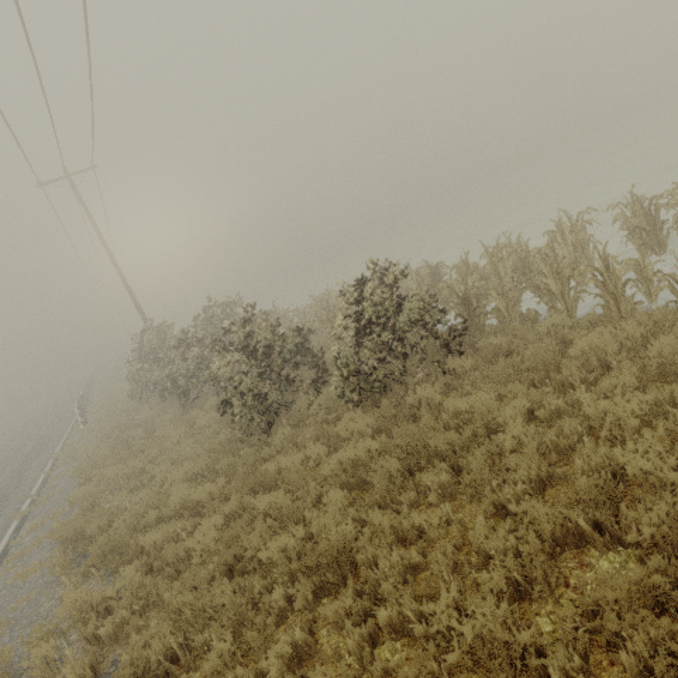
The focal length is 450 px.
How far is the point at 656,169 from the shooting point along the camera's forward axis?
20.4m

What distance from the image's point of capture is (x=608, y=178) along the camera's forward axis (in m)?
24.0

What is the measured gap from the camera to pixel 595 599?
3.95m

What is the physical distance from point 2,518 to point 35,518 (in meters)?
2.21

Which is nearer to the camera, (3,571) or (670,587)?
(670,587)

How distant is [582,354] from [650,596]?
175 inches

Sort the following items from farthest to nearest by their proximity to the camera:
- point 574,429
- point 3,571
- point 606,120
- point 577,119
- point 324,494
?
point 577,119, point 606,120, point 3,571, point 324,494, point 574,429

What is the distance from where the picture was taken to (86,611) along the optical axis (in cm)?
697

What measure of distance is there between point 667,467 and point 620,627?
173 centimetres

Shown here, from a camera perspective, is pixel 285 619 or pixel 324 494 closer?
pixel 285 619

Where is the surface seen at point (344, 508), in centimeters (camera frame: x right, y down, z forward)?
(8, 251, 681)

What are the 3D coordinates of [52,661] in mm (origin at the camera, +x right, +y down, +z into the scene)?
(-3937, 4428, 6336)

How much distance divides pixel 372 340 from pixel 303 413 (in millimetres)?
2814

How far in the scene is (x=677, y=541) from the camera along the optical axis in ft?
13.0

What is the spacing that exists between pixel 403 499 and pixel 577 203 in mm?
20609

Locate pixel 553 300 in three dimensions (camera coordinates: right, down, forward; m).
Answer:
(4.81, -0.87, 10.18)

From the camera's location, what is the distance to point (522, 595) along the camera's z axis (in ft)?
14.5

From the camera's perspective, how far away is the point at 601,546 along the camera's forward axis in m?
4.43

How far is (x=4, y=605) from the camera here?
361 inches

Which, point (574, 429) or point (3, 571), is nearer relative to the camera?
point (574, 429)

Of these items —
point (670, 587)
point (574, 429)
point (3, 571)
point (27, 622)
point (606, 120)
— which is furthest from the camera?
point (606, 120)

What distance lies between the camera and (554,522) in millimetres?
5061
